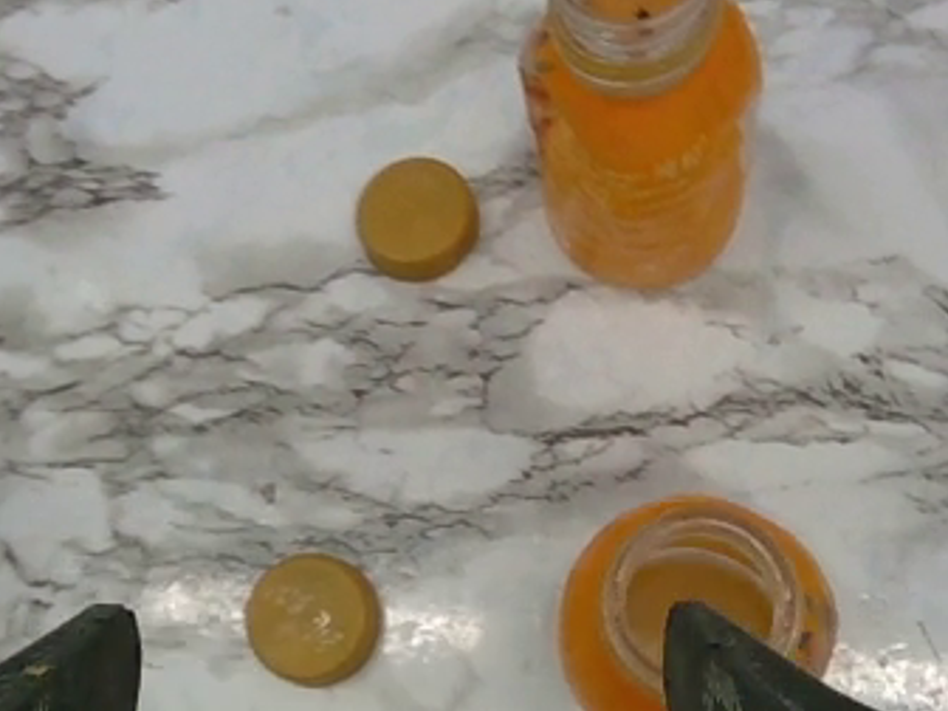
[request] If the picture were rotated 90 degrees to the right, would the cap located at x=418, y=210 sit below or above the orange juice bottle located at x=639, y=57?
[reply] above
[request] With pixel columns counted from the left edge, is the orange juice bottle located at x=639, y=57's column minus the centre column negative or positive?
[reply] positive
